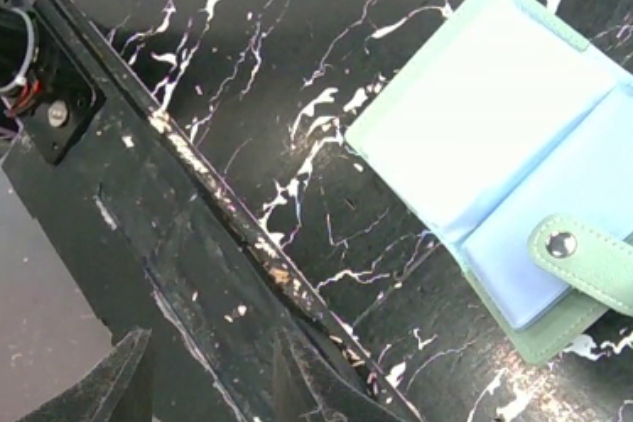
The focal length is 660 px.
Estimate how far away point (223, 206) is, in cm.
40.4
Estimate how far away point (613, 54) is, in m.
0.278
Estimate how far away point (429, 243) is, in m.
0.323
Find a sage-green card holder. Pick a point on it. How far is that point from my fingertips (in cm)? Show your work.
Where the fingertips would meet: pixel (211, 349), depth ≈ 14.9 cm
Sage-green card holder: pixel (557, 171), depth ≈ 27.2 cm
Forward = object depth − fingertip depth = 27.2 − 14.9 = 12.3 cm
Right of the fingertips ≈ 14.2 cm
Down from the fingertips ≈ -5.7 cm
Total distance = √(forward² + right² + down²) = √(12.3² + 14.2² + (-5.7)²) = 19.6 cm
